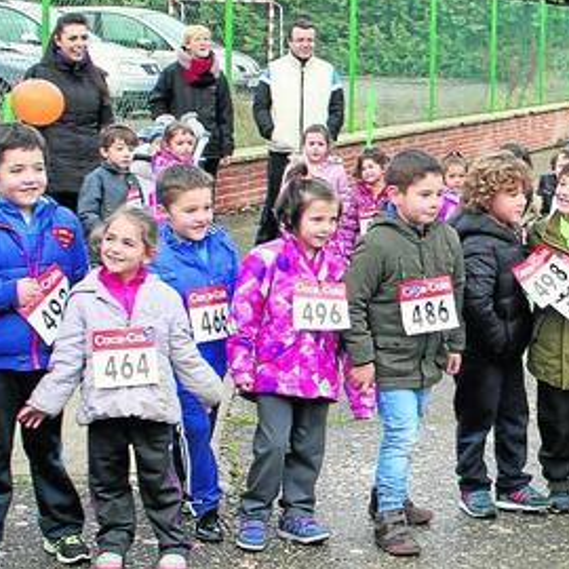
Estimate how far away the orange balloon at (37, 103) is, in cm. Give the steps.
Edges: (9, 103), (65, 103)
Actual size: about 32.6 cm
Size in pixels = 65 - 9 = 56 px
Focal length: about 1590 px
Distance = focal length * actual size / size in pixels = 1590 * 32.6 / 56 = 925.6 cm
